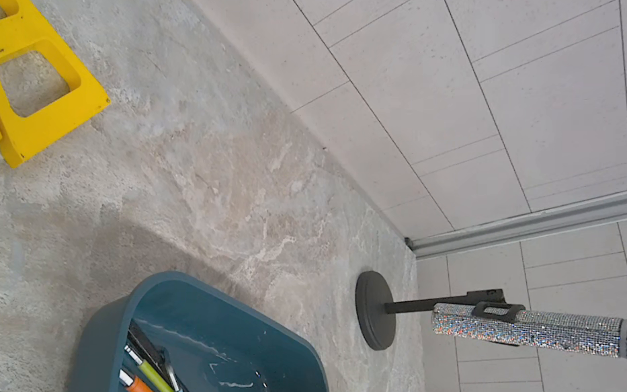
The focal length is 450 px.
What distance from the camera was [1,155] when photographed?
0.248 m

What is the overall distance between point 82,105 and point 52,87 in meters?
0.025

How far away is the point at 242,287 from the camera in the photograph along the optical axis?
0.431 m

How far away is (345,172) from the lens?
2.436ft

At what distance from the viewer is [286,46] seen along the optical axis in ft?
1.833

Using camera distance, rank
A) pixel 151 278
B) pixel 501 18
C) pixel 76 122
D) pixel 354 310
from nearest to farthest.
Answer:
1. pixel 151 278
2. pixel 76 122
3. pixel 501 18
4. pixel 354 310

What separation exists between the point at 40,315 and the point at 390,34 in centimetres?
46.3

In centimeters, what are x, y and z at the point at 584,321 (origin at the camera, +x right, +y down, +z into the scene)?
(26.8, 12.7, 53.2)

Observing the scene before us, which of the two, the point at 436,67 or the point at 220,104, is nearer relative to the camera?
the point at 220,104

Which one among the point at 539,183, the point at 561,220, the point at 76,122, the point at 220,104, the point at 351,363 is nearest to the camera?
the point at 76,122

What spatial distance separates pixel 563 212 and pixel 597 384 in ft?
0.857

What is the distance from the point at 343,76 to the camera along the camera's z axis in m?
0.606

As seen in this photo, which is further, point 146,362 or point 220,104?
point 220,104

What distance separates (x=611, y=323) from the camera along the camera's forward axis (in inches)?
20.43

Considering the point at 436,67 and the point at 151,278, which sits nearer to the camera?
the point at 151,278

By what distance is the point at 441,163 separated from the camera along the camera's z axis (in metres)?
0.766

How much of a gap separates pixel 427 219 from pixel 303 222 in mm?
377

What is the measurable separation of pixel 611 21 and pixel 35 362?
629 mm

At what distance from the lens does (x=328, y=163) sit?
0.692 m

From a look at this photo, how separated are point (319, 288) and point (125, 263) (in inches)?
12.06

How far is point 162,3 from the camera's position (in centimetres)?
43.5

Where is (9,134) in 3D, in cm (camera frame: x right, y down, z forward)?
(-18.0, -3.6, 24.1)

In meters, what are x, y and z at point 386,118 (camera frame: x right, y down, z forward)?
(0.087, -0.092, 0.672)
